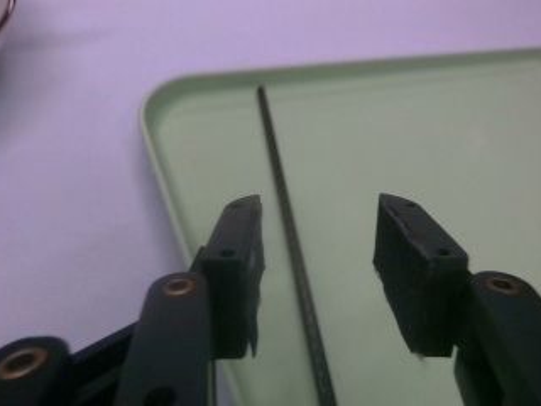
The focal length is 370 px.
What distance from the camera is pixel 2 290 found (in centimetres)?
13.1

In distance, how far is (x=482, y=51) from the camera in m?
0.287

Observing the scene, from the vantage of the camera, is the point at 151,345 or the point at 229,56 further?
the point at 229,56

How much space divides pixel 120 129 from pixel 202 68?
67 mm

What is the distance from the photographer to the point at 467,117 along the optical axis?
0.816 feet

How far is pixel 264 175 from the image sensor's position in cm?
18.1

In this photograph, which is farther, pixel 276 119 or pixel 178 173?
pixel 276 119

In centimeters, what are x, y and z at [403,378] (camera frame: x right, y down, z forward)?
(5.1, 6.8, 13.9)

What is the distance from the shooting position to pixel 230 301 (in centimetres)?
7.7

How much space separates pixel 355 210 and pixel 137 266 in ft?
0.337

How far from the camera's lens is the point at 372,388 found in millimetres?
135

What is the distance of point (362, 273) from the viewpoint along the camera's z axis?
16.1 cm

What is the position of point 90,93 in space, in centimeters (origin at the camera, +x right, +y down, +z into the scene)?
(-9.2, -5.6, 19.1)

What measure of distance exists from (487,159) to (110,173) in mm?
218

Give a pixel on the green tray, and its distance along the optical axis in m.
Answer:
(482, 151), 0.230 m

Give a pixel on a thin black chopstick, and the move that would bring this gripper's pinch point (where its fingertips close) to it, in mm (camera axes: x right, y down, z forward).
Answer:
(288, 232), offset (-6, 6, 52)

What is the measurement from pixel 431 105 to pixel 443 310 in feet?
0.681

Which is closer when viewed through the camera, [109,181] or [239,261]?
[239,261]

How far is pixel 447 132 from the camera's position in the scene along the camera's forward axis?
0.234 metres
